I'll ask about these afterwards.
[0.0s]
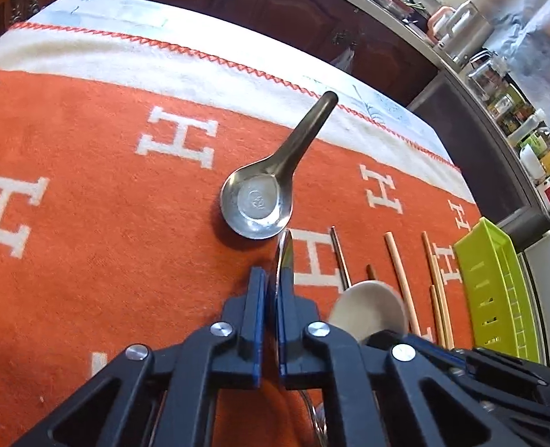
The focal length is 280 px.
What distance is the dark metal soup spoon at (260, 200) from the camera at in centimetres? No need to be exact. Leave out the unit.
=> 15
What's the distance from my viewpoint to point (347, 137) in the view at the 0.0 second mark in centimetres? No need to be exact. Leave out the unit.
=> 25
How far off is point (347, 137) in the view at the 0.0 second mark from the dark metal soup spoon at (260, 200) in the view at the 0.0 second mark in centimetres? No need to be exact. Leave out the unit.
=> 14
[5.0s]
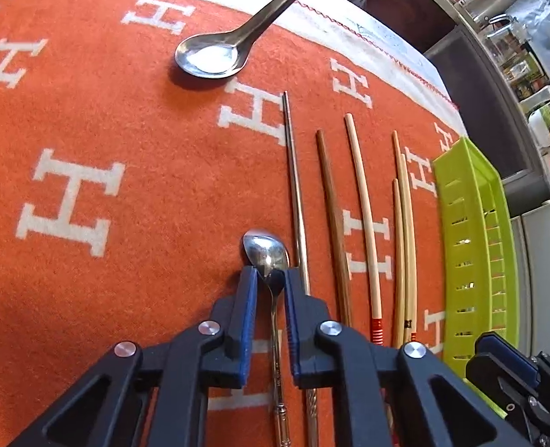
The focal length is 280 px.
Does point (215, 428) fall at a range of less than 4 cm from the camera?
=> No
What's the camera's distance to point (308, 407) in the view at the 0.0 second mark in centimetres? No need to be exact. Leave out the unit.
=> 11
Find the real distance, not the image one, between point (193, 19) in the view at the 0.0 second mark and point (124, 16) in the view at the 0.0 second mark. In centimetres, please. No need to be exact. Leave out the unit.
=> 9
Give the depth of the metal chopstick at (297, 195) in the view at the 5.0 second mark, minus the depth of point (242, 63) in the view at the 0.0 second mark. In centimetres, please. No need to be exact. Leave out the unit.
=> -8
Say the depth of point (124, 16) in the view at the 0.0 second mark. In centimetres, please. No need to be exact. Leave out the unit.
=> 19
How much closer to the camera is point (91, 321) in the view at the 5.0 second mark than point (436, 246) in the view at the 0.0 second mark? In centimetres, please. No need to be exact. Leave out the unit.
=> 15
